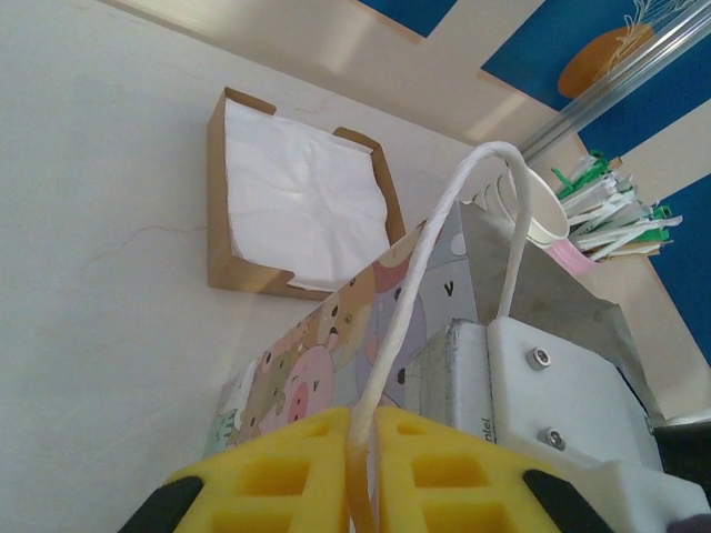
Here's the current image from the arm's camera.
Camera-to-spot at pixel (50, 300) range, in cm?
approximately 31.5 centimeters
Estimate how far from the lens the spot at pixel (607, 295) is. Report lengths in cm.
approximately 79.6 centimeters
How much farther into the scene does the spot at pixel (668, 97) lie than the spot at pixel (250, 210), in cm?
approximately 34.3 centimeters
Find the distance between the spot at pixel (218, 50) and the camera. Report lengths in cm.
approximately 55.6 centimeters
What's the depth to the spot at pixel (569, 424), in cm?
approximately 10.1 centimeters
What's the camera depth reading for the spot at pixel (143, 261), in cm?
approximately 36.9 centimeters
Say how far the spot at pixel (143, 261) is from the spot at pixel (569, 424). Report lengths in cm.
approximately 35.5 centimeters
